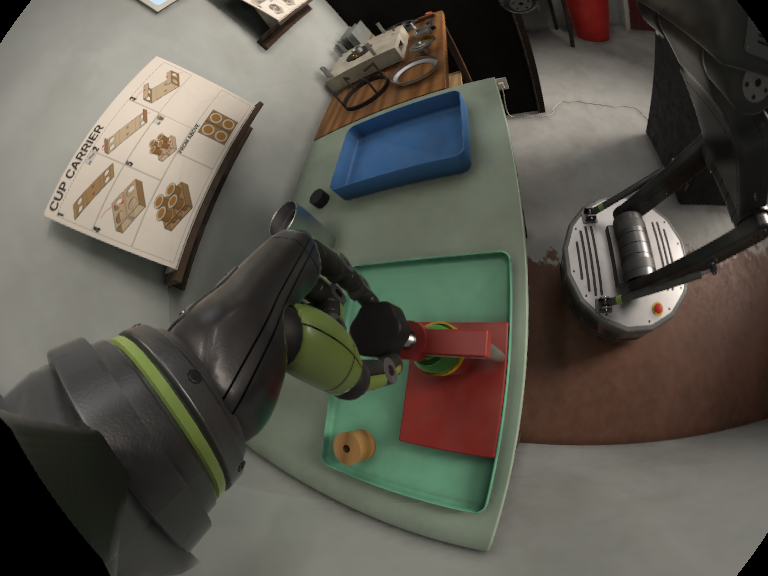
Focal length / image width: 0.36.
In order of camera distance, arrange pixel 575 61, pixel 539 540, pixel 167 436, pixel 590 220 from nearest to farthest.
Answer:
pixel 167 436
pixel 539 540
pixel 590 220
pixel 575 61

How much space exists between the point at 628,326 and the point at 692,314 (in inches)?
19.72

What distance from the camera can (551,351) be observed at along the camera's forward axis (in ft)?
3.067

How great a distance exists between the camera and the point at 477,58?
1.050 meters

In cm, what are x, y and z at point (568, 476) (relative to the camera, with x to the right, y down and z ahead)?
(47.8, 48.9, 47.8)

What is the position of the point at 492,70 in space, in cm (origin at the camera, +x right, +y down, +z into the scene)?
(60.1, -120.5, 110.0)

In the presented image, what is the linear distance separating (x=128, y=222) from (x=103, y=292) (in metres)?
0.151

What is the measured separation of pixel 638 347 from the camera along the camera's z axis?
72.9 cm

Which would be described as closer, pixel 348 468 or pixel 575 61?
pixel 348 468

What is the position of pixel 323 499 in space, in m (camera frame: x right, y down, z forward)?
(-0.108, 0.376, 0.379)

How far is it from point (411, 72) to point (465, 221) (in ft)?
2.022

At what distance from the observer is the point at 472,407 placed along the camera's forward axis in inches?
12.18

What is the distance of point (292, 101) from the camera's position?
723 mm

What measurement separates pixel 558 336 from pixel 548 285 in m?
0.221

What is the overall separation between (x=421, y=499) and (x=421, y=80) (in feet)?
3.075

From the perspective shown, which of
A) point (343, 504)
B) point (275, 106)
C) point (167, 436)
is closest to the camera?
point (167, 436)

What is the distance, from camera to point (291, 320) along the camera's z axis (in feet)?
0.310

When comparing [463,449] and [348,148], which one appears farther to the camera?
[348,148]

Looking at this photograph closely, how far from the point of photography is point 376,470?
0.358 metres

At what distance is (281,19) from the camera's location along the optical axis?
513 millimetres

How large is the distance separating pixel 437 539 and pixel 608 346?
3.191 feet

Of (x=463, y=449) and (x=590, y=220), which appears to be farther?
(x=590, y=220)

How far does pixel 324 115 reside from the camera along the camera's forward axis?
0.847 m
